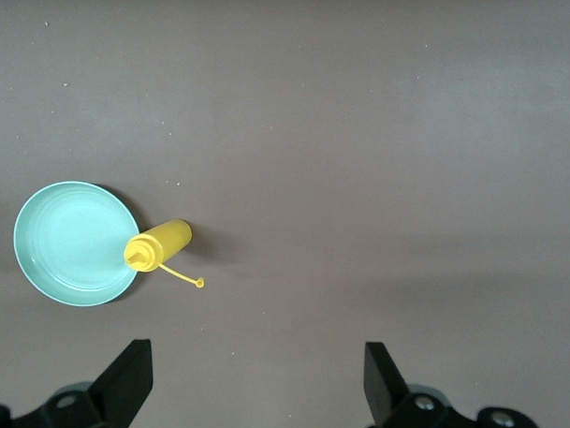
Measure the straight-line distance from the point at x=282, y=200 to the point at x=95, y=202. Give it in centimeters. Approximately 29.2 centimeters.
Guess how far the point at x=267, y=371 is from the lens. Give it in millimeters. 607 millimeters or so.
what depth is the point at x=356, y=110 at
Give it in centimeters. It's about 54.7 centimeters away.
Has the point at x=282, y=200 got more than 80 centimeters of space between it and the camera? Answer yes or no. No
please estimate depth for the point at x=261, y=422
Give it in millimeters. The depth is 622 millimeters.
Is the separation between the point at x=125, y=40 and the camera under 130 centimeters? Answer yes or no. Yes
